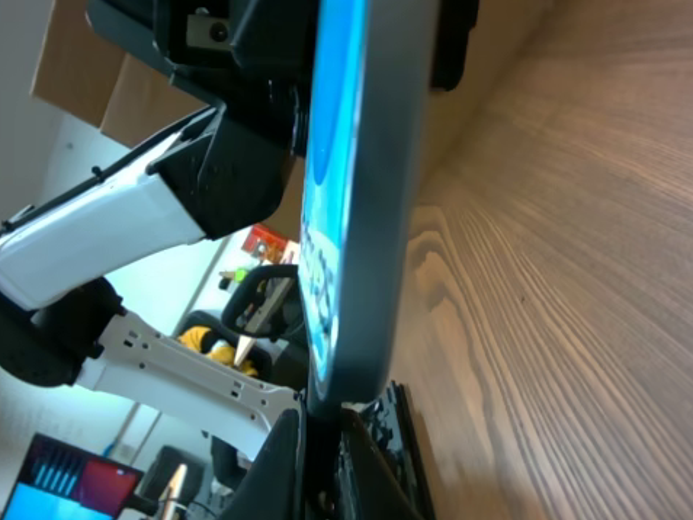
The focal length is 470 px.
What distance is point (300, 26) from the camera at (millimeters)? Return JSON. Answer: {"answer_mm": 129}
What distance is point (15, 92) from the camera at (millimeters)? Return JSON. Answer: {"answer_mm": 2153}
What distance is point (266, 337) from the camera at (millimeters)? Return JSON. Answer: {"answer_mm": 2215}
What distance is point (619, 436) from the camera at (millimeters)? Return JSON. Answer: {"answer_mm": 342}
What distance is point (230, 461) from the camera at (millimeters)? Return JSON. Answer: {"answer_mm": 2386}
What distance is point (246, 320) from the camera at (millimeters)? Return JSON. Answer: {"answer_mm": 2226}
